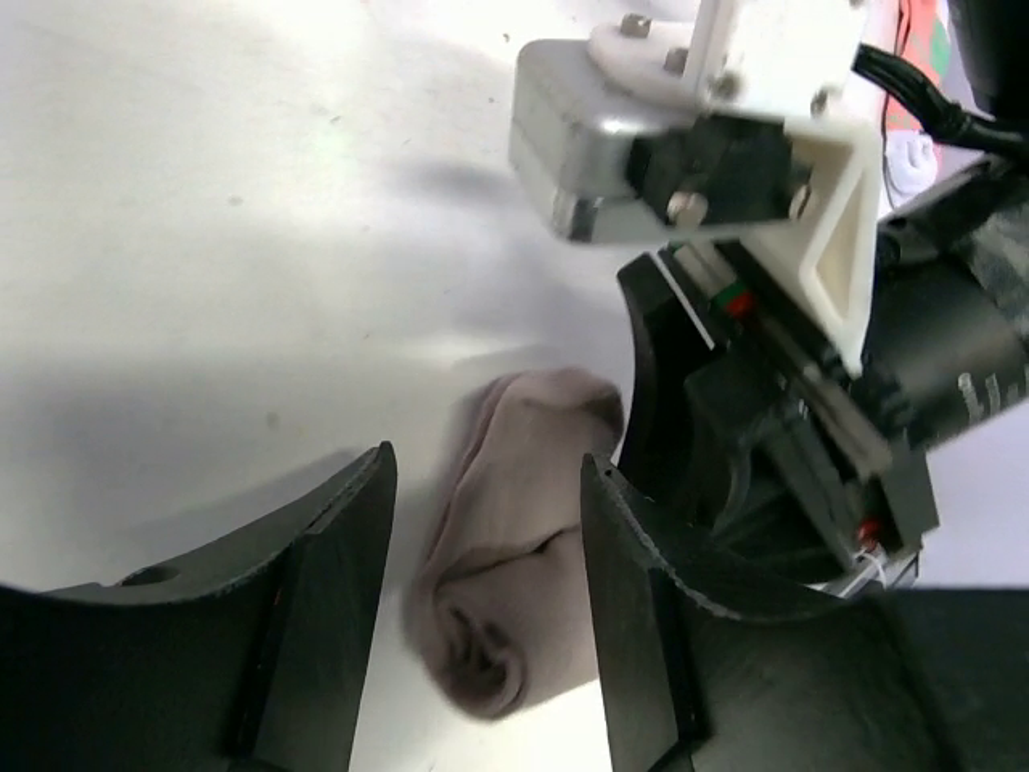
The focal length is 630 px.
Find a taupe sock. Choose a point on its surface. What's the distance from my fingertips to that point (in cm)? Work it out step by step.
Where the fingertips would meet: pixel (487, 465), depth ≈ 14.9 cm
Taupe sock: pixel (502, 626), depth ≈ 17.0 cm
Forward = object depth - fingertip depth = 17.0 - 14.9 = 2.1 cm
Right of the fingertips ≈ 0.3 cm
Down from the fingertips ≈ 4.6 cm
Total distance = √(forward² + right² + down²) = √(2.1² + 0.3² + 4.6²) = 5.1 cm
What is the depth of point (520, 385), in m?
0.201
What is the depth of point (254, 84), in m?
0.145
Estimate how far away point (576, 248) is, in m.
0.234
